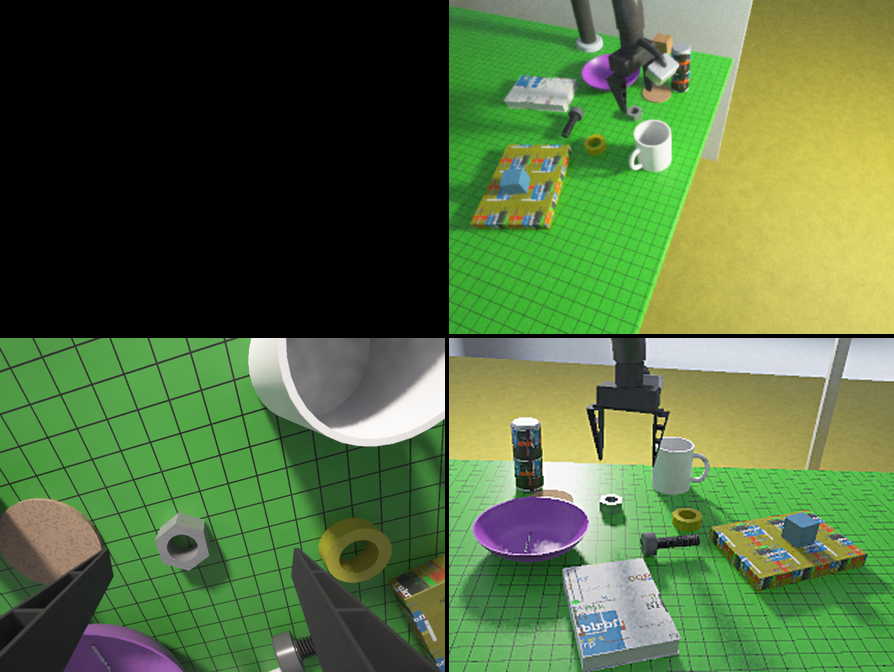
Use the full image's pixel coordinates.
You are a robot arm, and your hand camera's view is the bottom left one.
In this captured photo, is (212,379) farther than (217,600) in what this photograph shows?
No

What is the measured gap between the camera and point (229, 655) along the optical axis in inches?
11.31

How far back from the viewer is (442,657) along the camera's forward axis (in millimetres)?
257

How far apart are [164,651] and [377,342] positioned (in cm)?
27.8

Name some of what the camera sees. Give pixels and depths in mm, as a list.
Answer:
- bolt (292, 651): 244 mm
- mug (352, 385): 178 mm
- nut (179, 552): 223 mm
- coaster (46, 538): 221 mm

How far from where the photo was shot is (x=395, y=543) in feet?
0.77

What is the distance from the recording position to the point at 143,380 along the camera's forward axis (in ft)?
0.58

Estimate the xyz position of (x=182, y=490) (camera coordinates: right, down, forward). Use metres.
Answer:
(-0.032, -0.011, 0.211)

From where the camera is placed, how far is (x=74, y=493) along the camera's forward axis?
0.689 feet

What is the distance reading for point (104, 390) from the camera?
0.592 feet

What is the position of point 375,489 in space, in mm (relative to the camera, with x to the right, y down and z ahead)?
(123, -13, 213)

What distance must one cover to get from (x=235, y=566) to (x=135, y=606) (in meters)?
0.11

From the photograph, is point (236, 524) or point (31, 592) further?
point (31, 592)

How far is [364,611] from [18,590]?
0.29 metres

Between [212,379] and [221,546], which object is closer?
[212,379]

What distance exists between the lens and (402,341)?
5.52 inches

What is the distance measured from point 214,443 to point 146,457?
0.174ft

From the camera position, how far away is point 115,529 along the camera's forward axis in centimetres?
22.3
